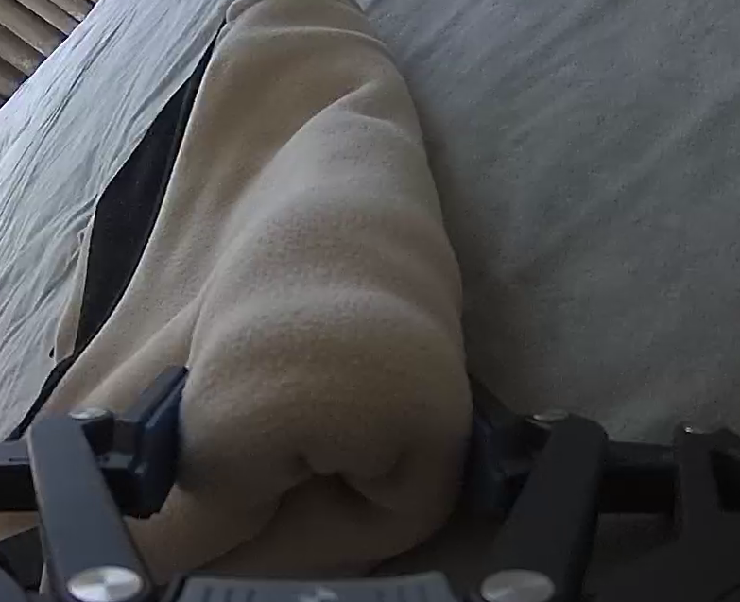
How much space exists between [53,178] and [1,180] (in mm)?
450

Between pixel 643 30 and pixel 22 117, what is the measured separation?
1409 mm

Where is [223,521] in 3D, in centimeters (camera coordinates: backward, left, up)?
(-11.6, 2.5, -3.9)

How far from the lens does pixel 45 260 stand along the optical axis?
552mm

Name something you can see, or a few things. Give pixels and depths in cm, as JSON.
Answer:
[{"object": "garment", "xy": [306, 268], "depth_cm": 12.4}]

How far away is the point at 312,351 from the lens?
0.357ft

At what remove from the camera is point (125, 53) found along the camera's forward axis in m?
0.74

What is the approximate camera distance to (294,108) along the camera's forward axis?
19.8 centimetres

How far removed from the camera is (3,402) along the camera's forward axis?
454 mm

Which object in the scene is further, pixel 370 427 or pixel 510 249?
pixel 510 249

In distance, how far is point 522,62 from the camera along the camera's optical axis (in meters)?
0.21

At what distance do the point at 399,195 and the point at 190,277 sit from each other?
68 millimetres

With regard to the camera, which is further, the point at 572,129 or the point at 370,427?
the point at 572,129

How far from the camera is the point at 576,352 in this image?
151 mm

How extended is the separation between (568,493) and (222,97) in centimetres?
16.6

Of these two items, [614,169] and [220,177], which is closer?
[614,169]

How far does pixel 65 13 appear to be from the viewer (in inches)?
85.65

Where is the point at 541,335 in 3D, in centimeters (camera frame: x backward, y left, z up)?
(-16.0, -4.0, -0.9)
